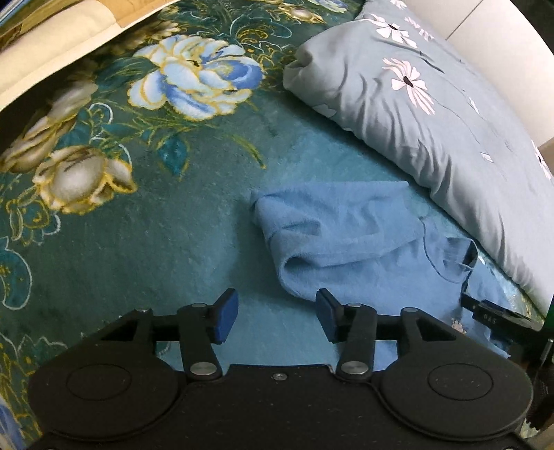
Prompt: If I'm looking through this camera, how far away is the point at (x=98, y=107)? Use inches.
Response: 9.2

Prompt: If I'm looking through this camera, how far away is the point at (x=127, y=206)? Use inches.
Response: 8.6

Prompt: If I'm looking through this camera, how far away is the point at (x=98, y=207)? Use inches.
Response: 8.1

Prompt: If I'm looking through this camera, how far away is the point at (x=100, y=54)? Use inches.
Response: 10.0

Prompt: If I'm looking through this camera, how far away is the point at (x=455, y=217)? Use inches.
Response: 13.6

